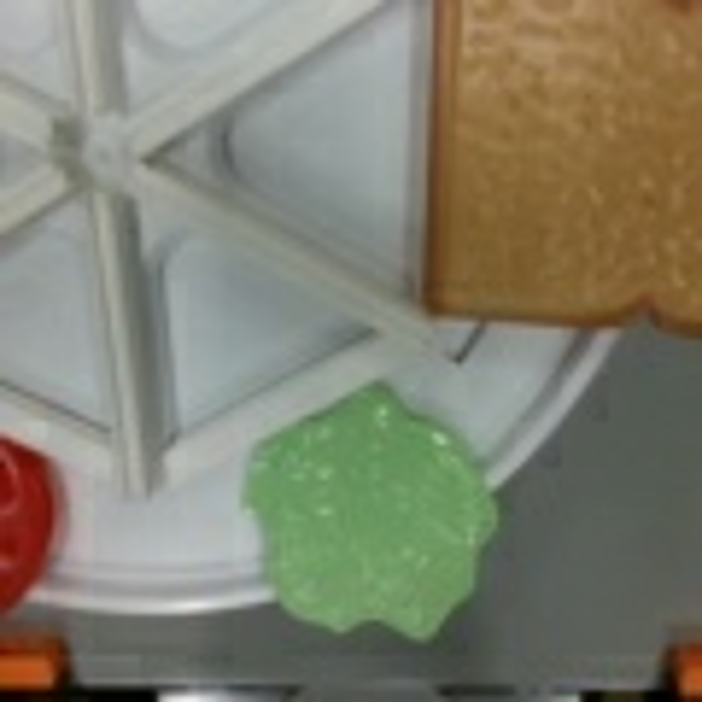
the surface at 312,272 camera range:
8.4 inches
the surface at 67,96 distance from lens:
8.1 inches
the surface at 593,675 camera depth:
15.5 inches
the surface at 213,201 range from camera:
8.3 inches
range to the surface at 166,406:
9.7 inches
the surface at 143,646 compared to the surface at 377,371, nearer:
the surface at 377,371
